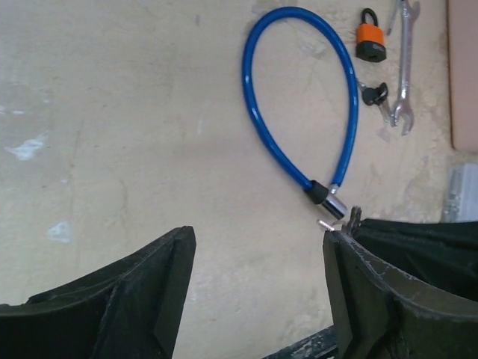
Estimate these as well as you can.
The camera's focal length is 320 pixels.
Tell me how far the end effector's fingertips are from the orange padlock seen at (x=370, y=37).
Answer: 15.1 in
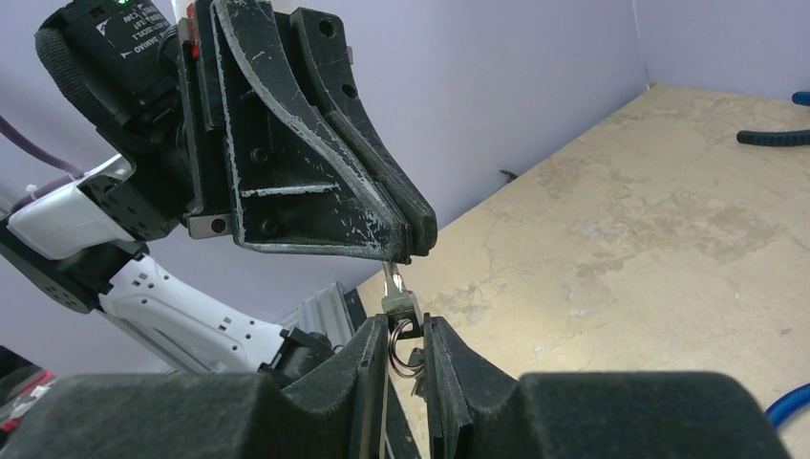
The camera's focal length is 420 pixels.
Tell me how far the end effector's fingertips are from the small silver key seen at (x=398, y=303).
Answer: 0.4 in
